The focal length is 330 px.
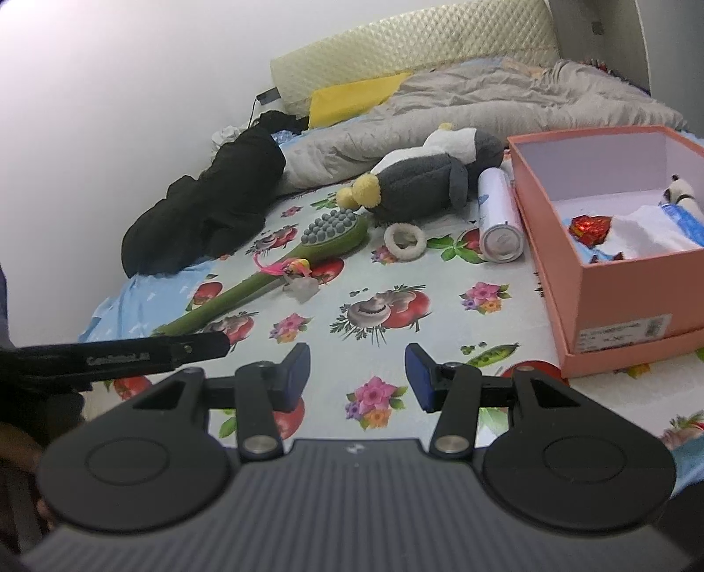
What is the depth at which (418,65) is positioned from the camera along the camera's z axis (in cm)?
168.4

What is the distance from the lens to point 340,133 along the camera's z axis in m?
0.824

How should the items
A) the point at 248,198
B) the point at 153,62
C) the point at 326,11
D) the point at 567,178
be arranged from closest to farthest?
the point at 567,178 < the point at 248,198 < the point at 153,62 < the point at 326,11

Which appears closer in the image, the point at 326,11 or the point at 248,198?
the point at 248,198

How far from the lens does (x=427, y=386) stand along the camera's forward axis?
105 millimetres

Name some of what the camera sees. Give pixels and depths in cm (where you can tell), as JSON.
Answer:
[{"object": "grey plush toy", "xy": [423, 181], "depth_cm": 47.0}, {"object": "white fluffy ring", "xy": [405, 240]}, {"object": "small panda toy", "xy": [680, 192]}, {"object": "green long-handled massage brush", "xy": [246, 289], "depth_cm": 52.5}, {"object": "open pink box", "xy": [616, 282], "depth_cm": 17.2}, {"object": "white cylinder", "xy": [500, 220], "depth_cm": 37.9}]

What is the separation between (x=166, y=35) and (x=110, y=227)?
53.75 inches

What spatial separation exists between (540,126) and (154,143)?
1831 millimetres

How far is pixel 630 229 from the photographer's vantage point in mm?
285

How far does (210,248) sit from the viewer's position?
27.76 inches

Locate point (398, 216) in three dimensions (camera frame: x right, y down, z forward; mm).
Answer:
(69, -96, 526)

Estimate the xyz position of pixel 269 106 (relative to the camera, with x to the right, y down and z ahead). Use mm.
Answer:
(-625, -1215, 2069)

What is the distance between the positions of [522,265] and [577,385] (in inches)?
7.52

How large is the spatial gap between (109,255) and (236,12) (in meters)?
1.856

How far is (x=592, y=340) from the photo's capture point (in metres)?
0.205

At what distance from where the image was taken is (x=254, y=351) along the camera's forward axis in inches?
16.48

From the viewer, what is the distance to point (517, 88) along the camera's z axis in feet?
2.675

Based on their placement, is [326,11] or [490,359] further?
[326,11]
